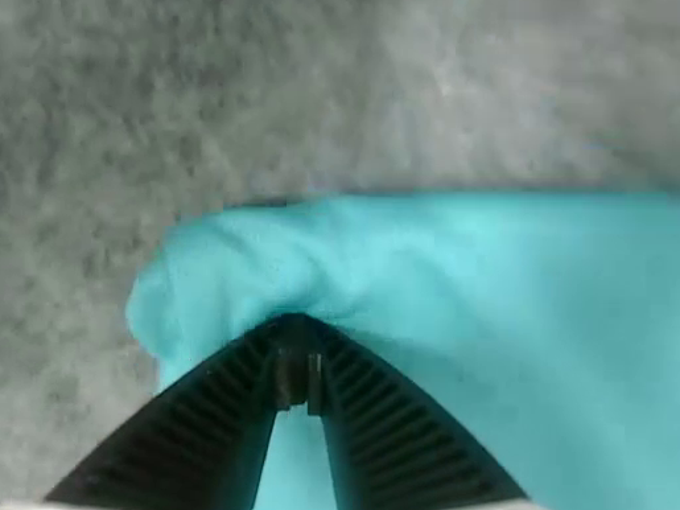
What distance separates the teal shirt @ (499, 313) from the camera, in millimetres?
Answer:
about 126 millimetres
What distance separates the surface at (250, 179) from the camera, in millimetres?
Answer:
about 121 millimetres
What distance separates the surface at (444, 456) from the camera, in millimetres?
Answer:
about 90 millimetres
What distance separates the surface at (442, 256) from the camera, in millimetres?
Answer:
about 121 millimetres
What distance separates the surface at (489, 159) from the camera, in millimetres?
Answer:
about 120 millimetres
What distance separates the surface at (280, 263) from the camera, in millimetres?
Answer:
about 120 millimetres
